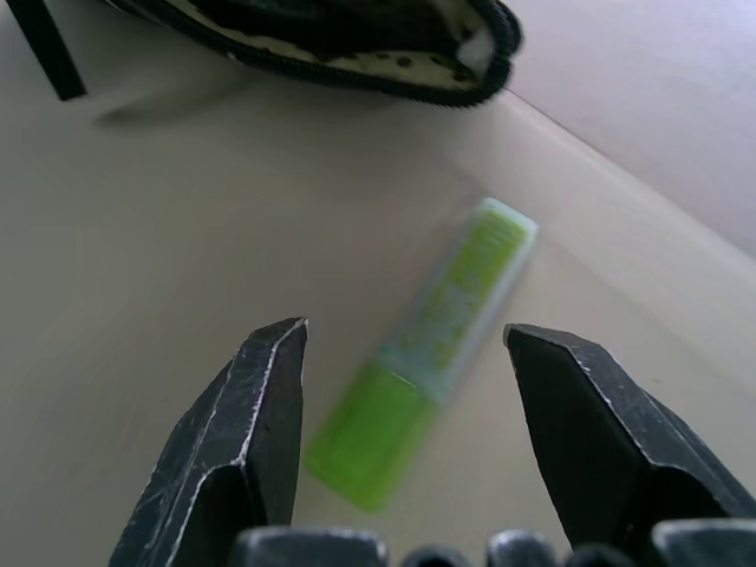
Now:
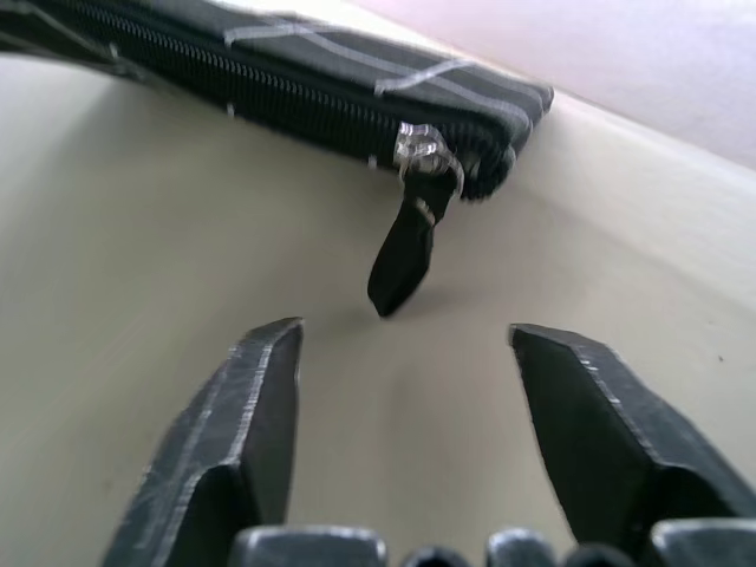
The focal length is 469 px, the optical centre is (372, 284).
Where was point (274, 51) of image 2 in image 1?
moved
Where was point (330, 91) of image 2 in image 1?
moved
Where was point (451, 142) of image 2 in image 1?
moved
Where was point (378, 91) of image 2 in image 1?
moved
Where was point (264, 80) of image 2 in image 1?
moved
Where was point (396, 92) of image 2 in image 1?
moved
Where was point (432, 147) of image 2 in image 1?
moved
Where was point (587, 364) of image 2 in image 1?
on the gripper
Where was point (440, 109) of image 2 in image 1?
moved
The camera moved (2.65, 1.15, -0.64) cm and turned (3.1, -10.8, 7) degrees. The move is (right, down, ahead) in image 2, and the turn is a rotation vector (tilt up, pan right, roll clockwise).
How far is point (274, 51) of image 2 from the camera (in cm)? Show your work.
Same point in image 1: it moved, so can't triangulate
Depth ≈ 11.4 cm
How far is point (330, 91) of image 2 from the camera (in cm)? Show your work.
Same point in image 1: it moved, so can't triangulate
Depth ≈ 10.3 cm
